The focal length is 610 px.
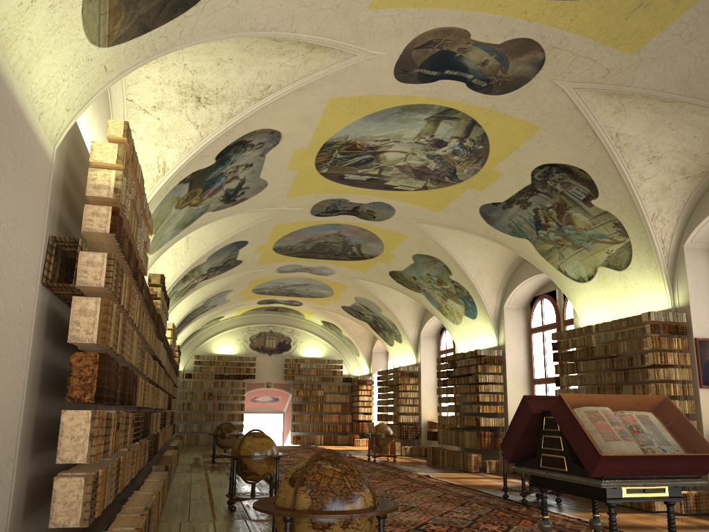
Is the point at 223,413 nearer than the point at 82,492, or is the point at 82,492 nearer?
the point at 82,492

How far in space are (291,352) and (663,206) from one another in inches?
1035

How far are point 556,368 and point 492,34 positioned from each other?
29.4ft

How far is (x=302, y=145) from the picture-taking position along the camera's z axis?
12662 mm

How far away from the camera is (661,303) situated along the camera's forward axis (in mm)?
13218

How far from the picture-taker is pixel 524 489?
12.5 m

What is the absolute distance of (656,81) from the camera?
32.1ft

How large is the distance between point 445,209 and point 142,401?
942cm

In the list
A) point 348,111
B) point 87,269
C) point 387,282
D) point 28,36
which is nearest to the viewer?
point 28,36

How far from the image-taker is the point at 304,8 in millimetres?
7919

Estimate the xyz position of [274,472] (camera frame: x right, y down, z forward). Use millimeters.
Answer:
(-2385, 5776, 18307)

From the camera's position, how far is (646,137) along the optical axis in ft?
37.4

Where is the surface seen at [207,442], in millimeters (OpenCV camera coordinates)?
(-7846, 8742, 32737)

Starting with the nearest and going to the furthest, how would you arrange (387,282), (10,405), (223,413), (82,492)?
(10,405), (82,492), (387,282), (223,413)

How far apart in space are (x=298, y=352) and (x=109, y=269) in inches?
1195

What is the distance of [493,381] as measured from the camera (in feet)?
64.5

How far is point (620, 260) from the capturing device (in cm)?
1389

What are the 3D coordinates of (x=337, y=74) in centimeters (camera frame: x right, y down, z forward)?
(-28, -334, 1007)

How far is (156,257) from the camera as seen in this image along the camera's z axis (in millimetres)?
13705

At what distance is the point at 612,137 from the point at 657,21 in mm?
2971

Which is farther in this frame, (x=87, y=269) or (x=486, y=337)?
(x=486, y=337)

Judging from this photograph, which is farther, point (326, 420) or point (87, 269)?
point (326, 420)

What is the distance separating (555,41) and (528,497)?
30.8ft
